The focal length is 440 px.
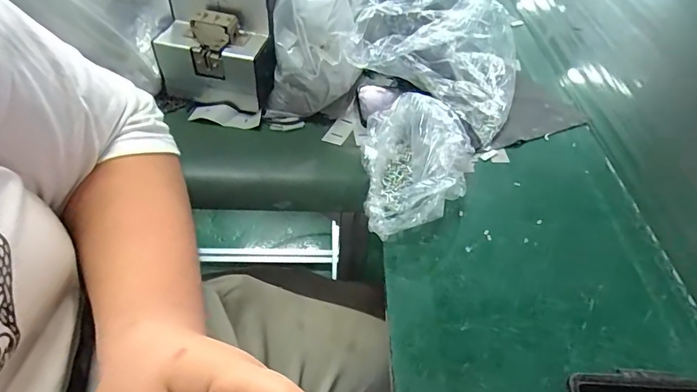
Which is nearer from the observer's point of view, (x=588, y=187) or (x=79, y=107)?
(x=79, y=107)

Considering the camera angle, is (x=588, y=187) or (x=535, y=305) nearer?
(x=535, y=305)

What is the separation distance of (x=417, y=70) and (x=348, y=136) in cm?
12.7

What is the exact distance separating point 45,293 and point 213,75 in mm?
321

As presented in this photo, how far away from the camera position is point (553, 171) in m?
0.518

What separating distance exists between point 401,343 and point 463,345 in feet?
0.174

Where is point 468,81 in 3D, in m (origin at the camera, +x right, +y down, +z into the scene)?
(0.163, -0.156, 0.597)

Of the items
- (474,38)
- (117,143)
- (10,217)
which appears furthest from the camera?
(474,38)

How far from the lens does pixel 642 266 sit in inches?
16.93

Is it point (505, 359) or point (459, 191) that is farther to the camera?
point (459, 191)

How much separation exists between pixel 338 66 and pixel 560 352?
0.370 metres

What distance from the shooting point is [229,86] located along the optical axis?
52.3cm

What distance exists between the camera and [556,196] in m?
0.486

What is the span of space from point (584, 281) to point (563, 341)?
7.0cm

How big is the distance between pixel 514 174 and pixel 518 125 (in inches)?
3.24

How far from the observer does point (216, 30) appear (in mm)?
500

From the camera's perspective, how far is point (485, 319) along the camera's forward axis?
15.08 inches

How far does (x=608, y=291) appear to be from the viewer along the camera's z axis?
1.348 ft

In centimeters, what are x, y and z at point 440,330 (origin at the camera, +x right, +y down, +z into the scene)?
(7.9, 11.5, 37.4)

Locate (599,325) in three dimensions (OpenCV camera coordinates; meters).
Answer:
(0.220, 0.113, 0.384)

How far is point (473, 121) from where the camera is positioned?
1.785 ft

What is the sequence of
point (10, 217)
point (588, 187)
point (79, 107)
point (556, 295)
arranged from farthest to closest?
point (588, 187) > point (556, 295) > point (79, 107) > point (10, 217)

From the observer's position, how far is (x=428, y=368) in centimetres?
35.1
